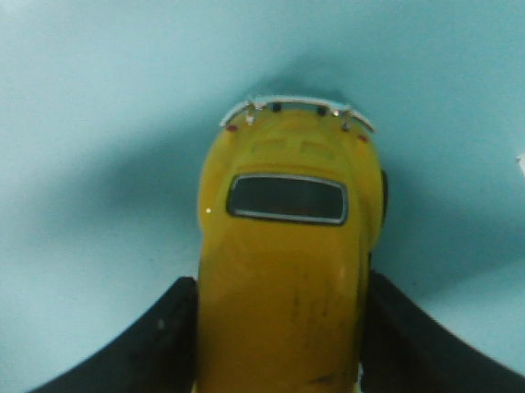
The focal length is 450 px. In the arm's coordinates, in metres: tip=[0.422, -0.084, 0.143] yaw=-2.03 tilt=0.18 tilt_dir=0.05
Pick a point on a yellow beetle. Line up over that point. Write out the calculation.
Yellow beetle: pixel (293, 189)
Where the gripper would land: (277, 332)
Offset right in the image ≈ 0.002 m
Offset up in the image ≈ 0.039 m
Image right, in the arm's axes = (cos(yaw), sin(yaw)) = (cos(-2.03), sin(-2.03)) = (-0.443, -0.896)
Image up, in the arm's axes = (-sin(yaw), cos(yaw)) = (0.896, -0.443)
Move = offset right * image right + offset up * image up = 0.002 * (-0.443, -0.896) + 0.039 * (0.896, -0.443) = (0.034, -0.019) m
New position = tip + move = (0.422, -0.084) + (0.034, -0.019) = (0.456, -0.103) m
Length of the move = sqrt(0.034^2 + (-0.019)^2) = 0.039 m
Already lined up (within 0.02 m)? 0.039 >= 0.02, so no
